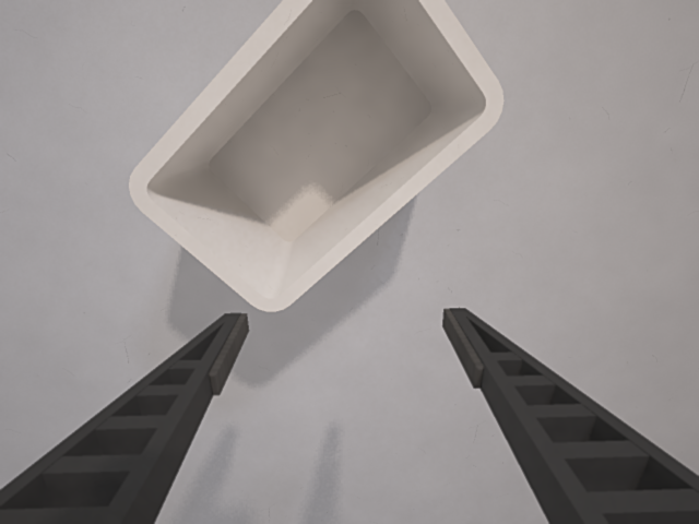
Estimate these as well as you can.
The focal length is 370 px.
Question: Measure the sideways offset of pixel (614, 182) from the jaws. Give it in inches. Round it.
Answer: right by 6 inches

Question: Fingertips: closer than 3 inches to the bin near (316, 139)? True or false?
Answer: false

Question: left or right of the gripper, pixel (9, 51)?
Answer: left

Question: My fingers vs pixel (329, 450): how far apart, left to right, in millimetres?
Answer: left by 12 millimetres

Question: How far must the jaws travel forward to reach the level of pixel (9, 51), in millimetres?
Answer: 103 millimetres

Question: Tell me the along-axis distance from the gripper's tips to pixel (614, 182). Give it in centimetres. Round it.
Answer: 11 centimetres

